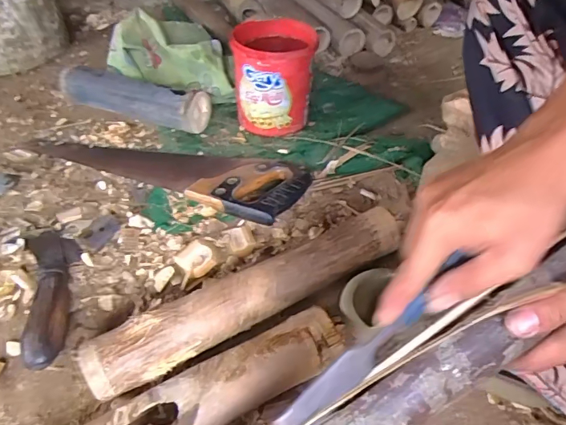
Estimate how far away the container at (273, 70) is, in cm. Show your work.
Endpoints: (273, 18), (273, 136)
Actual size ≈ 21.1 cm
Size in pixels = 136 − 18 = 118 px
Focal length ≈ 450 px
Distance = focal length × actual size / size in pixels = 450 × 21.1 / 118 = 80.5 cm
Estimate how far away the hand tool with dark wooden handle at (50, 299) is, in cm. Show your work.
Endpoints: (51, 230), (44, 368)
Actual size ≈ 17.1 cm
Size in pixels = √((51 − 44)² + (368 − 230)²) = 138 px
Distance = focal length × actual size / size in pixels = 450 × 17.1 / 138 = 55.8 cm
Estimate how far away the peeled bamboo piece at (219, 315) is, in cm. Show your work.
Endpoints: (84, 378), (398, 222)
Actual size ≈ 41.5 cm
Size in pixels = √((398 − 84)² + (378 − 222)²) = 351 px
Distance = focal length × actual size / size in pixels = 450 × 41.5 / 351 = 53.2 cm
